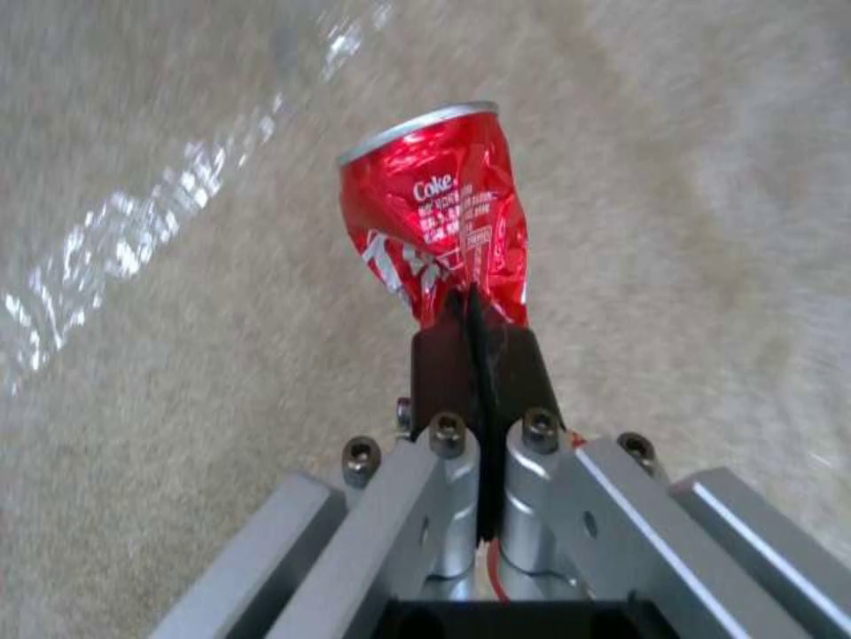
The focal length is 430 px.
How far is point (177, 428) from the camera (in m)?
0.279
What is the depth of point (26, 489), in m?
0.259
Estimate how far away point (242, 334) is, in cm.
29.3
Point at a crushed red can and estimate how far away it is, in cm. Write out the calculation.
Position in the image: (433, 211)
Edges: (355, 246), (520, 207)
Size in the image = sqrt((520 - 355)^2 + (246 - 207)^2) = 170 px
Real size ≈ 5.4 cm
Depth = focal length * real size / size in the image = 430 * 5.4 / 170 = 13.7 cm
